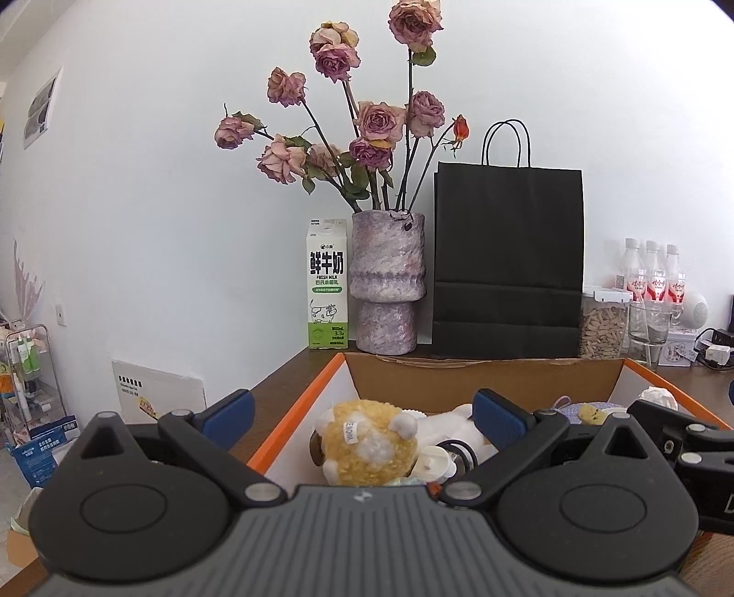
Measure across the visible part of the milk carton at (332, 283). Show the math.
True span ≈ 7.1 cm
Endpoints: (307, 284), (347, 283)
Span in pixels = √((347 − 307)² + (284 − 283)²) = 40 px
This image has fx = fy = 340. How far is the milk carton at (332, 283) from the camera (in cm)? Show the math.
Depth = focal length × true span / span in pixels = 340 × 7.1 / 40 = 60.4 cm
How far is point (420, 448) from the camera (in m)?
0.22
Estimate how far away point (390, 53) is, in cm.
59.2
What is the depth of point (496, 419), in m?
0.11
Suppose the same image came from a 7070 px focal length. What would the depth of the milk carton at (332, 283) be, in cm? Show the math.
Depth = focal length × true span / span in pixels = 7070 × 7.1 / 40 = 1254.9 cm
